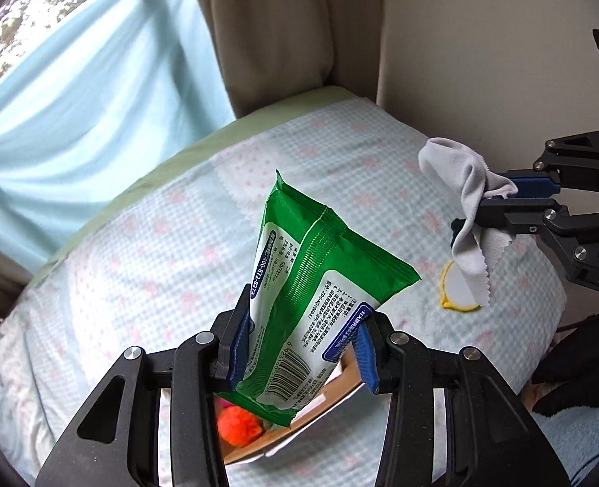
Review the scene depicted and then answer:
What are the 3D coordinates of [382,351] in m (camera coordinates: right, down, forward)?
(0.028, 0.037, 0.076)

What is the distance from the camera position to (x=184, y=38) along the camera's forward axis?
1.798 ft

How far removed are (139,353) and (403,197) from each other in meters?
0.568

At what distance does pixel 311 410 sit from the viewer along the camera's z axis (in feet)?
0.988

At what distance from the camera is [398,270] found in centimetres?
9.6

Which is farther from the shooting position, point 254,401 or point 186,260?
point 186,260

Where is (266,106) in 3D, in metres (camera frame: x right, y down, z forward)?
(-0.112, -0.460, 0.747)

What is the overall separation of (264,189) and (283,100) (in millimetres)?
394

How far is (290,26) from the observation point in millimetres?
507

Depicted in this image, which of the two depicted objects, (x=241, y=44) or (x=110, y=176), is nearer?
(x=241, y=44)

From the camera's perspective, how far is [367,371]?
0.076m

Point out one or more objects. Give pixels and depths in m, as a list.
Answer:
- checked bed cover (141, 264): 0.515 m
- open cardboard box (301, 423): 0.280 m

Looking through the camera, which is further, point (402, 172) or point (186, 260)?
point (402, 172)

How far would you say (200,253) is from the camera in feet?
1.695

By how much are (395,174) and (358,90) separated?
0.478 m

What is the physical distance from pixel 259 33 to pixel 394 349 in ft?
2.496

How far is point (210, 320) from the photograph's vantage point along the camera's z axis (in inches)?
17.84

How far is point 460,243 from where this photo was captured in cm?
13.1
